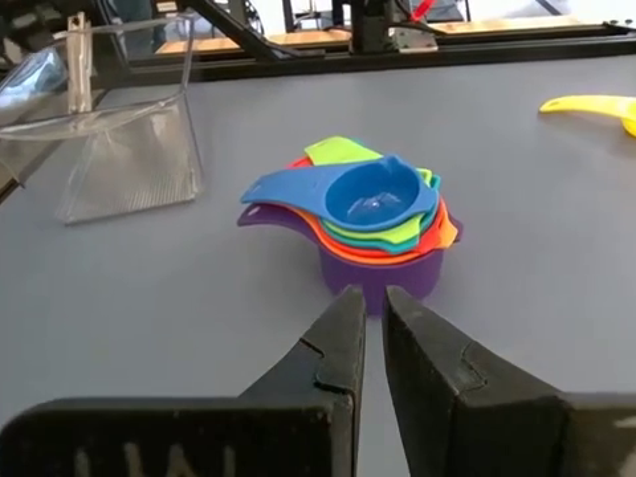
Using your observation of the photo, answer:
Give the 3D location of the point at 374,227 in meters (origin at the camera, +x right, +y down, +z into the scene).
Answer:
(0.031, -0.006, 0.233)

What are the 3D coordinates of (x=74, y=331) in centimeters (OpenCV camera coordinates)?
(-16.4, 6.3, 29.7)

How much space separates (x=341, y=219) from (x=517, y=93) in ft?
1.148

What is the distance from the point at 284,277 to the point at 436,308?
0.109 m

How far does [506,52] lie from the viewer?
548mm

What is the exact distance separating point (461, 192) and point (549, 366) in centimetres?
16.7

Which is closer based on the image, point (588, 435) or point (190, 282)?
point (588, 435)

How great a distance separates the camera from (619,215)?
12.63 inches

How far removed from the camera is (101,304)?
1.025ft

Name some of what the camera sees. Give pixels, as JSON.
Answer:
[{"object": "stacked measuring cups", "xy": [362, 217]}]

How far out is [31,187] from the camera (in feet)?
1.175

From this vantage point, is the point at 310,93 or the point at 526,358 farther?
the point at 310,93

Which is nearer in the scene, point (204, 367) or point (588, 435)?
point (588, 435)

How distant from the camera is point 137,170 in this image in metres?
0.366

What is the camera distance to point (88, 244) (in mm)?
366

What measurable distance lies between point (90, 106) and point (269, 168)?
0.291m

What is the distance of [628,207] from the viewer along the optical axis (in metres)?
0.326

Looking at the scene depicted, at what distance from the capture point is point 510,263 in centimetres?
29.7
